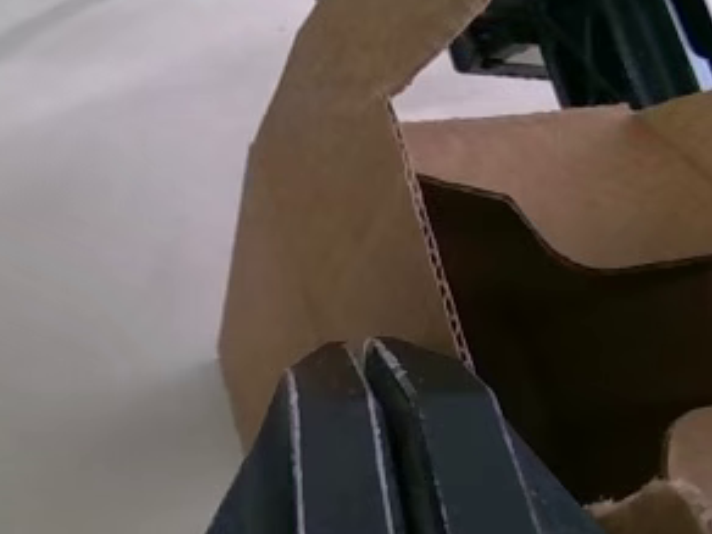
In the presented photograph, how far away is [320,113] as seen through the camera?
116 mm

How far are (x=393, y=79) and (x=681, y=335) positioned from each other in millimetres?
63

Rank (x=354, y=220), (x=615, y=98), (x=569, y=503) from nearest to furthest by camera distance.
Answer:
(x=569, y=503), (x=354, y=220), (x=615, y=98)

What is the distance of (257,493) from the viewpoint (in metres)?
0.067

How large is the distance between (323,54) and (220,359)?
0.260 feet

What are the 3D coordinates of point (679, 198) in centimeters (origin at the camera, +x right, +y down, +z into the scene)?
(4.3, -0.9, 13.1)

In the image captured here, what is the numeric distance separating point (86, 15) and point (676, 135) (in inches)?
5.76

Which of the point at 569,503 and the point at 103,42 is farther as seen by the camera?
the point at 103,42

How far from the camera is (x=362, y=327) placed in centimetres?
10.9

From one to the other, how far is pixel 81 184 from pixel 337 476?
0.482 feet

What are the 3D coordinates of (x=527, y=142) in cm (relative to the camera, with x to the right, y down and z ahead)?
(2.3, -1.6, 13.1)

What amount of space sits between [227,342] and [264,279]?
42mm

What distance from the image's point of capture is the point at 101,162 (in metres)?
0.203

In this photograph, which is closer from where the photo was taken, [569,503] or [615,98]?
[569,503]

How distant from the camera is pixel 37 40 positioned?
221 millimetres

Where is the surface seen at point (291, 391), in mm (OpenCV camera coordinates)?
(-5, 10, 77)

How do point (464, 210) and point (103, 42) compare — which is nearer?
point (464, 210)

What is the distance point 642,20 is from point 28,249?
0.421ft

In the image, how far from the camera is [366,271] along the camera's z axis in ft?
0.357

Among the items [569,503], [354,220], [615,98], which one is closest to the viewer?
[569,503]

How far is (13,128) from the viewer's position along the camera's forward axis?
0.206m

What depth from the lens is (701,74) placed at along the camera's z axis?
186mm

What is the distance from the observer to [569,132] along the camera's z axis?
13.5 cm
